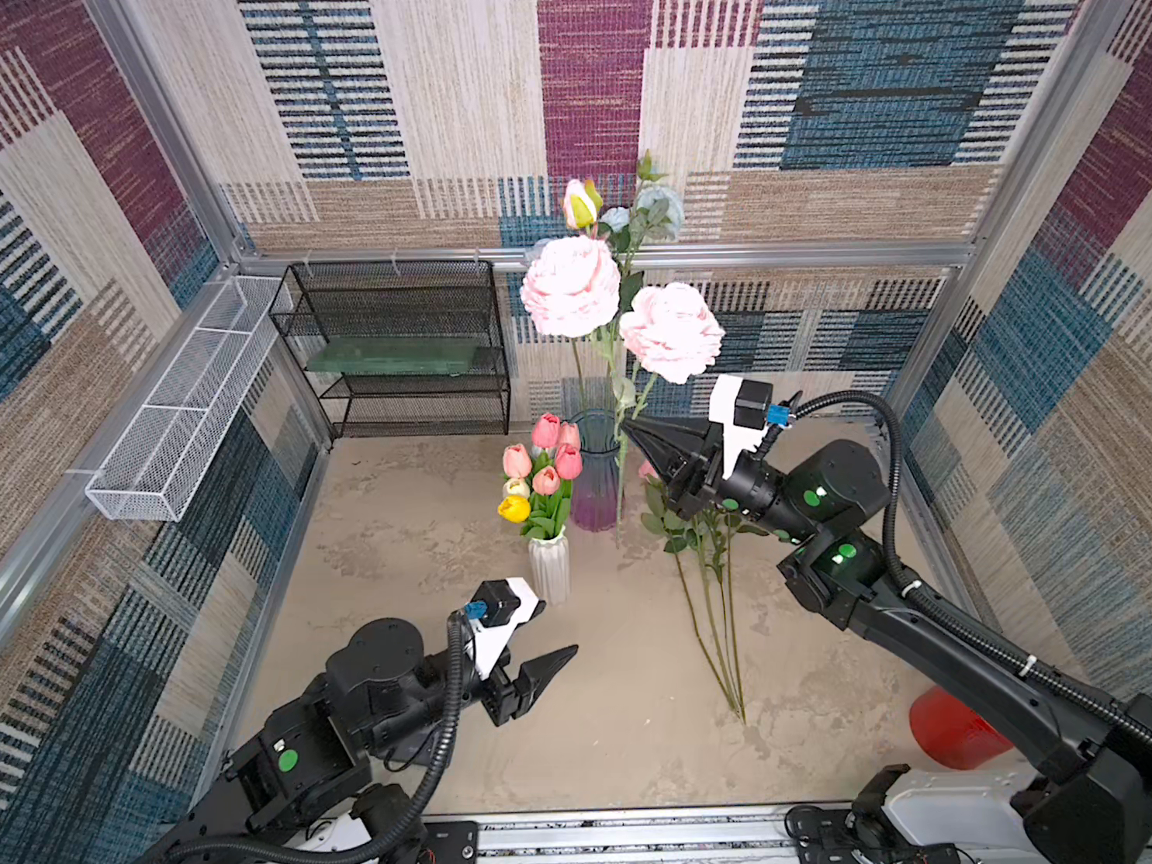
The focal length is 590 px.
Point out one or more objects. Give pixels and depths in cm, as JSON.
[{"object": "black wire mesh shelf", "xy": [390, 347], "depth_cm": 110.3}, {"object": "white wire mesh tray", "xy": [167, 454], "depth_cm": 73.1}, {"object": "green tray on shelf", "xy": [364, 354], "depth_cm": 99.4}, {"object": "tulip bunch pink yellow", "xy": [538, 481], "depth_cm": 73.3}]
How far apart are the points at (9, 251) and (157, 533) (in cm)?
36.1
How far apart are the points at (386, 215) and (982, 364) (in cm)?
99.5
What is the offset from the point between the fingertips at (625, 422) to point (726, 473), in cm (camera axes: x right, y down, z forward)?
8.8, 5.0, -4.0
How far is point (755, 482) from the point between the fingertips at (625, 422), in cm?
13.4
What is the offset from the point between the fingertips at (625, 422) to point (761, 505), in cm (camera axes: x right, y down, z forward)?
12.8, 8.0, -1.4
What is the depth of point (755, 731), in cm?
85.0
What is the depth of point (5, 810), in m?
0.574
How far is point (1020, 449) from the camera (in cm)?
90.5
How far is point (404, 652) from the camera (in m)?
0.458
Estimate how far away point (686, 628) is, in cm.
94.3
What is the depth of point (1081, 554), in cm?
79.2
